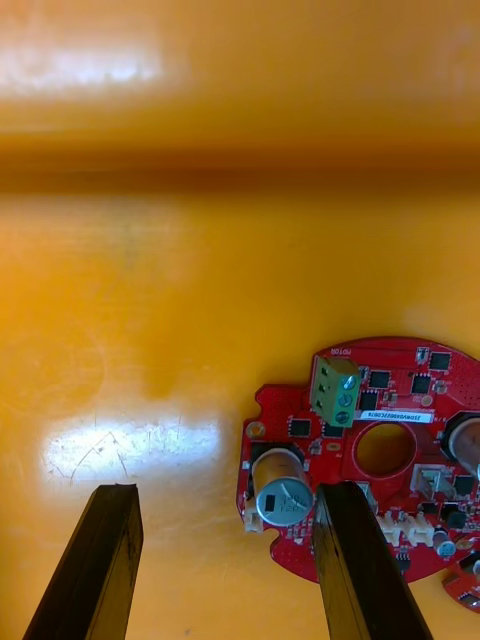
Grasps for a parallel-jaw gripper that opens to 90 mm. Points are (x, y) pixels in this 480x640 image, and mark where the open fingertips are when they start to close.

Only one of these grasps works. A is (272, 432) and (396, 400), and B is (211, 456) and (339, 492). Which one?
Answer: B

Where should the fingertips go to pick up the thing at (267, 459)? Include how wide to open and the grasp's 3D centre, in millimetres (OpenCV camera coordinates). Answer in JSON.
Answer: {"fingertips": [[219, 485], [340, 459]], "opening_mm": 38, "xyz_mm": [15, 50, 121]}

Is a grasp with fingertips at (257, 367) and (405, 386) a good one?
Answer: Yes

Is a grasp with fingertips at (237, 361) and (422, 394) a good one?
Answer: Yes

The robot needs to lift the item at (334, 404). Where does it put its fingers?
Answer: [[280, 380], [383, 387]]

